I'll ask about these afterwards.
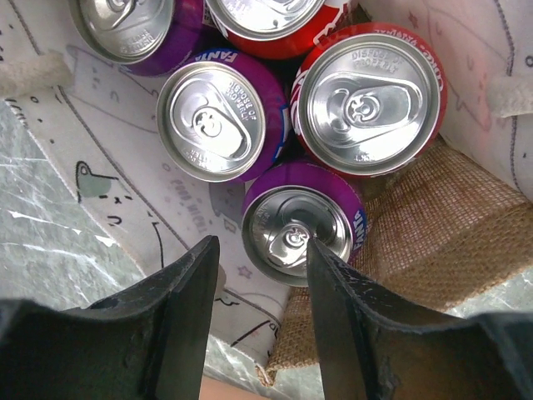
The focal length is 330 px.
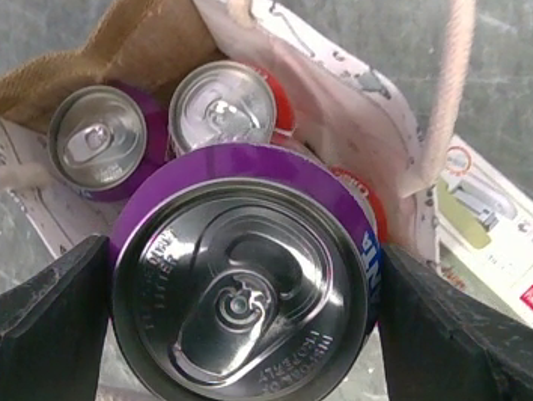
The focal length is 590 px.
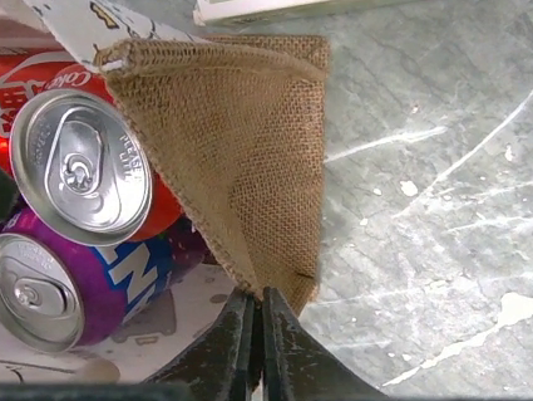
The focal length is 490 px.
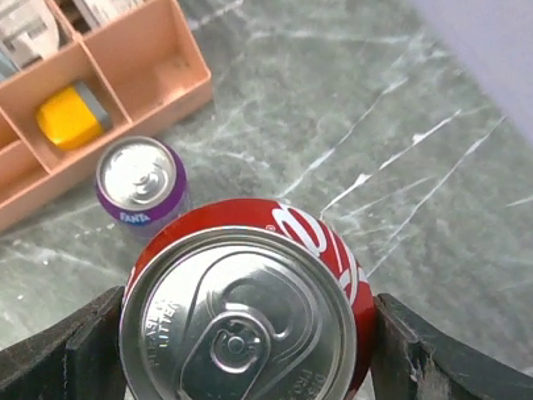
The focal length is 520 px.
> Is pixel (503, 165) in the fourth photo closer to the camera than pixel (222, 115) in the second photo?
nope
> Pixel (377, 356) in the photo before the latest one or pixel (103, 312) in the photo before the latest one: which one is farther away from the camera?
pixel (377, 356) in the photo before the latest one
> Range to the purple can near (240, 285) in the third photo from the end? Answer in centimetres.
12.5 cm
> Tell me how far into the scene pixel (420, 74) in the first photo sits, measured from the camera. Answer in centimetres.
11.9 cm
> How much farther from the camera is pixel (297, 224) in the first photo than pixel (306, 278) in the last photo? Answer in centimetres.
3.8 cm
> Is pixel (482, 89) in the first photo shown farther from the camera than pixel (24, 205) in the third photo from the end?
nope
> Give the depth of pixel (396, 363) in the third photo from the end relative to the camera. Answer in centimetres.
12.8 cm
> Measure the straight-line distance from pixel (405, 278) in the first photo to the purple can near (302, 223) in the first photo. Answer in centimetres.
5.0 cm
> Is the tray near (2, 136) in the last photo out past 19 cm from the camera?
yep
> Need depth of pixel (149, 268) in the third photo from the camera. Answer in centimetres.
21.0 cm
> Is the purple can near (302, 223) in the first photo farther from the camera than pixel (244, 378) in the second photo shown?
yep
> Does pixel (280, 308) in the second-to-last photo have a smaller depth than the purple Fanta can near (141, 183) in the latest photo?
yep
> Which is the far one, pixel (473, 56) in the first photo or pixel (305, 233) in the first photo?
pixel (305, 233) in the first photo
